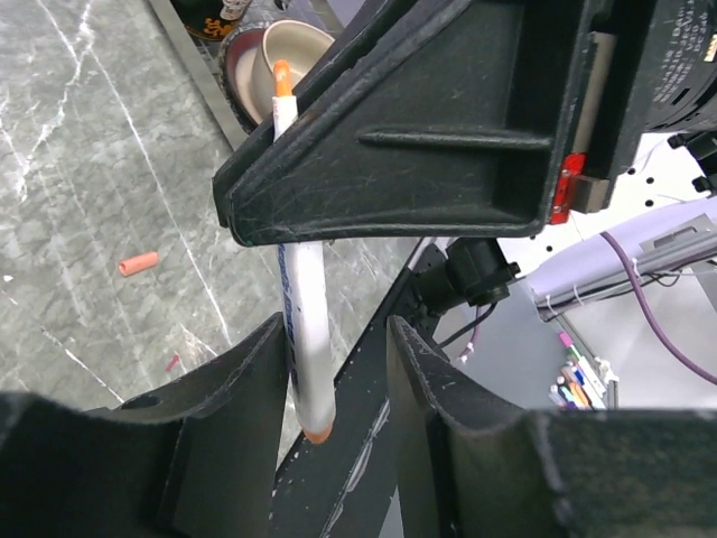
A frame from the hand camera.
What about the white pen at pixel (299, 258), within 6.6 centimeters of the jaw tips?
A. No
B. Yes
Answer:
B. Yes
